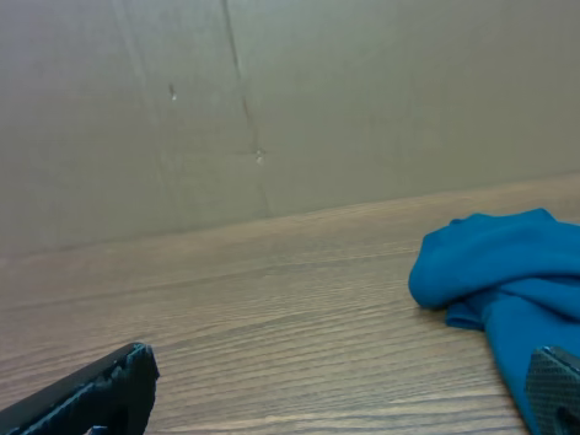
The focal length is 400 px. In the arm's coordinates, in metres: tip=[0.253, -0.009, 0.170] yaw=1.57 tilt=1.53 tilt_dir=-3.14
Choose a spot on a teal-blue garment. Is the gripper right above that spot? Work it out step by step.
Teal-blue garment: at (576, 295)
Spot straight below the gripper: below the image
Offset right in the image: about 0.148 m
Offset up in the image: about 0.155 m
Image right, in the arm's axes = (cos(yaw), sin(yaw)) = (cos(1.57), sin(1.57)) = (0.001, 1.000)
Image up, in the arm's axes = (-sin(yaw), cos(yaw)) = (-1.000, 0.001)
Move = offset right * image right + offset up * image up = 0.148 * (0.001, 1.000) + 0.155 * (-1.000, 0.001) = (-0.155, 0.148) m
Target = tip + move = (0.253, -0.009) + (-0.155, 0.148) = (0.098, 0.139) m
Length of the move = sqrt((-0.155)^2 + 0.148^2) = 0.214 m
Lined up (within 0.02 m)? 0.214 >= 0.02, so no
